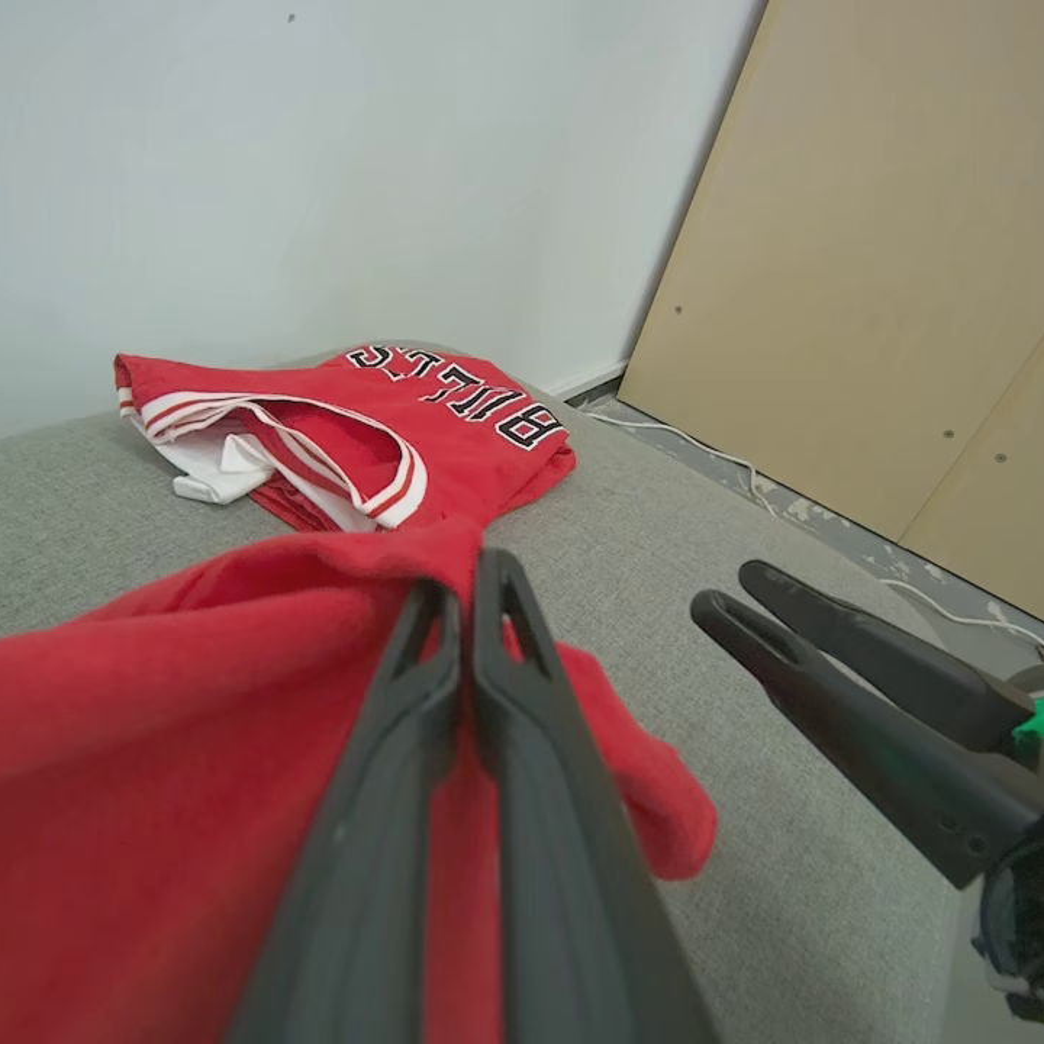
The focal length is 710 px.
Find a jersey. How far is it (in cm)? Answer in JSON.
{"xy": [389, 440], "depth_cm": 33.7}
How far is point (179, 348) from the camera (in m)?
0.558
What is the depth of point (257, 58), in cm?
48.9
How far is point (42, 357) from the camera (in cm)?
47.1
